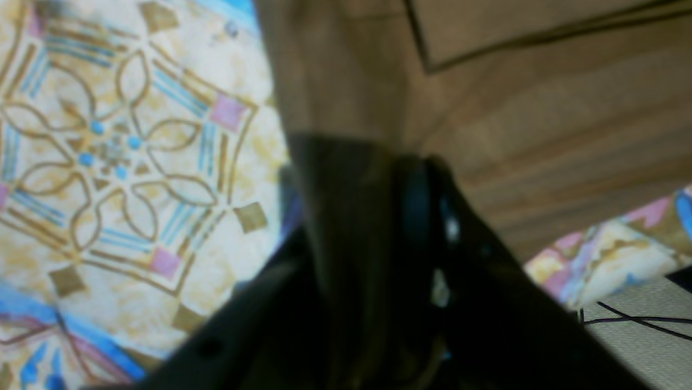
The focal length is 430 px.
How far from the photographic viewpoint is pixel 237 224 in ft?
0.379

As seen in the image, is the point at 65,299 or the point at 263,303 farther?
the point at 65,299

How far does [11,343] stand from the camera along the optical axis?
0.129 metres

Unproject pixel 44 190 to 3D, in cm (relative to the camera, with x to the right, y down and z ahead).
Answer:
(-7.5, -0.1, 11.7)

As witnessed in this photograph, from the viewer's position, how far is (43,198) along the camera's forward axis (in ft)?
0.386

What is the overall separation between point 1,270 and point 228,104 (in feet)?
0.251

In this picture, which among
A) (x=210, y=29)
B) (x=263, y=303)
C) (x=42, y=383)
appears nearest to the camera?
(x=263, y=303)

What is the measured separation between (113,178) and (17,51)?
0.112 feet

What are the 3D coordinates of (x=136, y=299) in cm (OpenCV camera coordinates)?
(-5.6, 2.9, 12.3)

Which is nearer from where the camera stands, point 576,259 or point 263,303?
point 263,303

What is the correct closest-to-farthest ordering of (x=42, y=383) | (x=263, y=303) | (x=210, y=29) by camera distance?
1. (x=263, y=303)
2. (x=210, y=29)
3. (x=42, y=383)

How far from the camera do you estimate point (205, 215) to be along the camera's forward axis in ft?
0.378

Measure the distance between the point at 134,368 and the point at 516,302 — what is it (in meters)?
0.111

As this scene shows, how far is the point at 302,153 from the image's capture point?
0.101 meters

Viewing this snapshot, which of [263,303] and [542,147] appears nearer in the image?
[263,303]

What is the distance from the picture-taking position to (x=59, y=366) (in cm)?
13.0

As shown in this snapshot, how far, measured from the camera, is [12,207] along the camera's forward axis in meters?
0.119

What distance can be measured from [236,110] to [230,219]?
1.10 inches

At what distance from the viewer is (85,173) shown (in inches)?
4.54

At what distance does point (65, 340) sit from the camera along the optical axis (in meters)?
0.128

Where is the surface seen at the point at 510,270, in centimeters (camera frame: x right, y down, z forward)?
(3.0, 1.4, 7.6)

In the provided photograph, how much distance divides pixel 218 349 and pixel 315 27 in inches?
2.66

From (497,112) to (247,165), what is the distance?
0.065m
